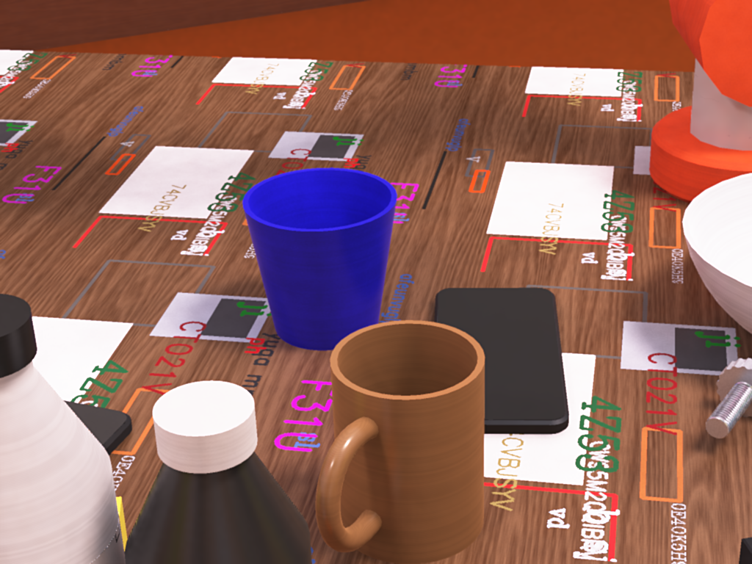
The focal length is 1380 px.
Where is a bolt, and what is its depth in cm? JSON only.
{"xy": [731, 398], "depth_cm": 66.8}
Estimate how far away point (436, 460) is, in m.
0.573
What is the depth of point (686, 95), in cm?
109.6
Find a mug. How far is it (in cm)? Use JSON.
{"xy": [405, 443], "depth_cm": 56.8}
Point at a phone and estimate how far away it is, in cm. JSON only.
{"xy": [513, 355], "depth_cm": 73.4}
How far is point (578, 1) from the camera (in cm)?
406.6
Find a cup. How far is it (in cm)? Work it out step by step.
Pixel: (322, 264)
Opposite edges: (260, 274), (390, 240)
Span in pixels = √((390 - 260)² + (274 - 240)²) = 134 px
Real span ≈ 7.3 cm
Depth = focal length · real span / span in pixels = 1380 · 7.3 / 134 = 75.2 cm
